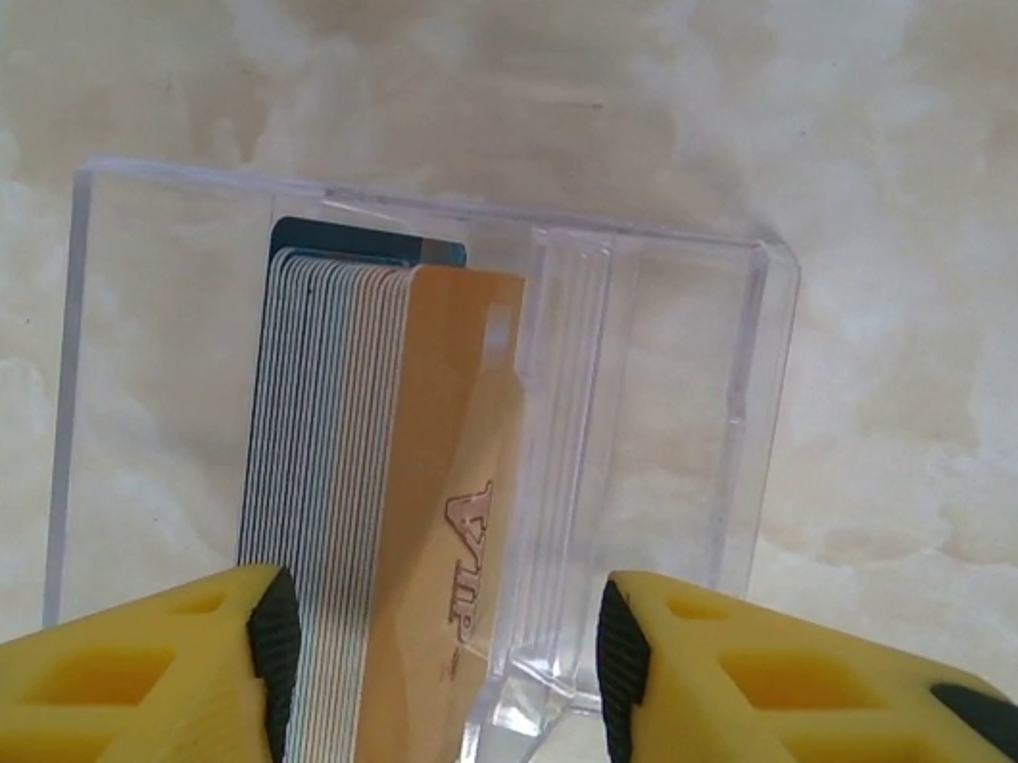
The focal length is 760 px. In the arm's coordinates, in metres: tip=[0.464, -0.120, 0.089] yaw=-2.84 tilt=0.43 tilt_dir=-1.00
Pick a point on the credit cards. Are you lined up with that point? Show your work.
Credit cards: at (329, 460)
Spot straight below the gripper: (487, 471)
Gap right in the picture ~ -0.014 m
Gap up in the picture ~ 0.018 m
Picture right, in the arm's axes = (cos(yaw), sin(yaw)) = (cos(-2.84), sin(-2.84)) = (-0.955, -0.297)
Picture up, in the arm's axes = (-sin(yaw), cos(yaw)) = (0.297, -0.955)
Move = gap right * picture right + gap up * picture up = -0.014 * (-0.955, -0.297) + 0.018 * (0.297, -0.955) = (0.019, -0.013) m
Target = tip + move = (0.464, -0.120) + (0.019, -0.013) = (0.483, -0.133) m
Distance to move = sqrt(0.019**2 + (-0.013)**2) = 0.023 m
Lined up (within 0.02 m)? 0.023 >= 0.02, so no
